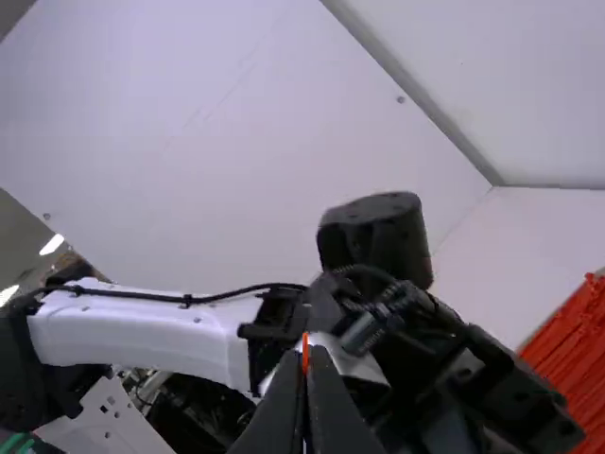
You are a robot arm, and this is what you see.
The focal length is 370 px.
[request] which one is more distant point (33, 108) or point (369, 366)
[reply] point (33, 108)
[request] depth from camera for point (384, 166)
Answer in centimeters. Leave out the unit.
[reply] 84.7
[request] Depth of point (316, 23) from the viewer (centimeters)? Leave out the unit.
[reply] 79.7
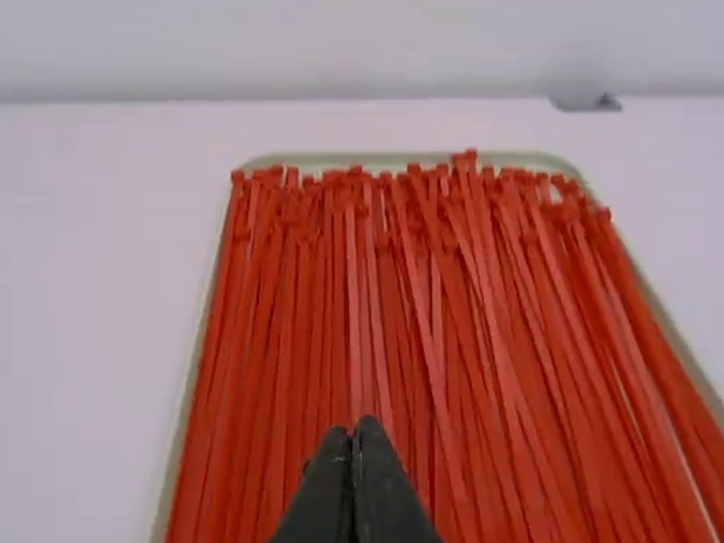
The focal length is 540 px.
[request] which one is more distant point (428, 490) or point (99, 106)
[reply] point (99, 106)
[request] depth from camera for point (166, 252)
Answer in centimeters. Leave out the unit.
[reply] 34.6
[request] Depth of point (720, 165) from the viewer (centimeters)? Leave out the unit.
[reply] 44.4
